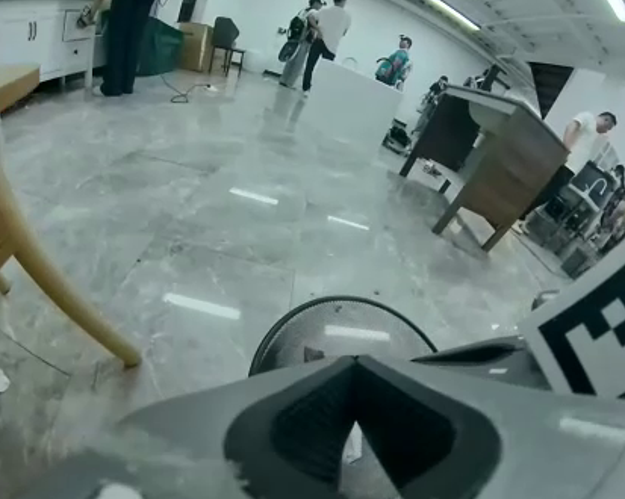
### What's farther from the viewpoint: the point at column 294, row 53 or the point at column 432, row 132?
the point at column 294, row 53

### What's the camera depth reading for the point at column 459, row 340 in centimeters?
61 cm

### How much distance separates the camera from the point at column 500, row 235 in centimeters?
107 cm

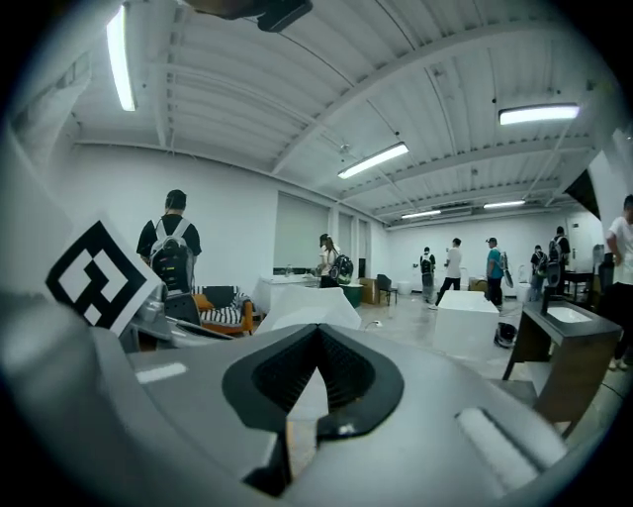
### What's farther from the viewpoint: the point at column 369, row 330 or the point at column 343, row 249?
the point at column 343, row 249

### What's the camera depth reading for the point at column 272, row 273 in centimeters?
271 cm

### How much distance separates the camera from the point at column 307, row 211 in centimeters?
348 cm

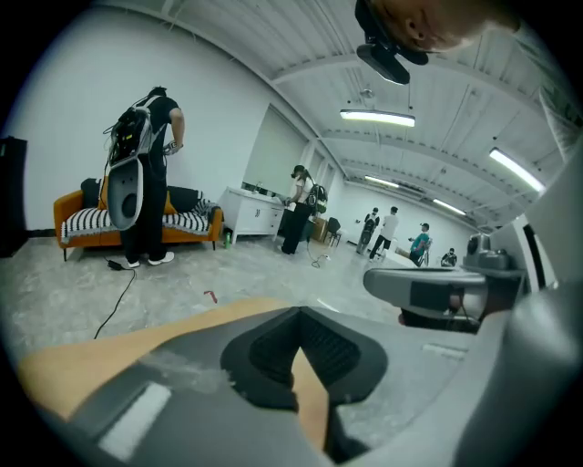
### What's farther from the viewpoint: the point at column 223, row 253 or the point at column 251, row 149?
the point at column 251, row 149

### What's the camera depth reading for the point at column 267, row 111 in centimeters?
202 cm

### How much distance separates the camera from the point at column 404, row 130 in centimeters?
179 cm

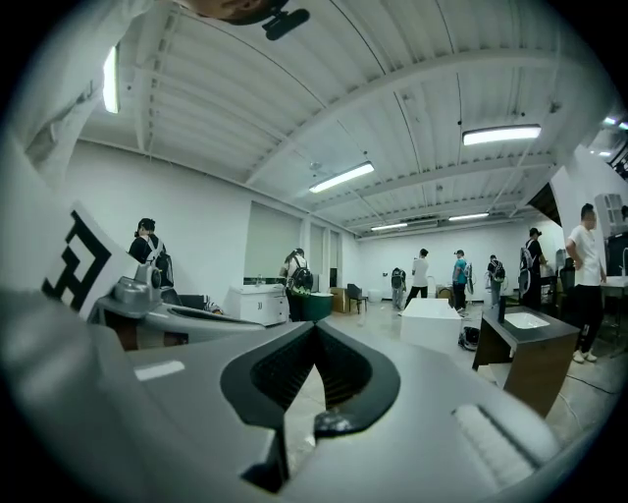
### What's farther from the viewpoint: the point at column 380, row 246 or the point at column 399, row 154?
the point at column 380, row 246

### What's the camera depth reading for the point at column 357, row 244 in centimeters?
601 cm

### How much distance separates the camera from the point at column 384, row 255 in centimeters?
529 cm

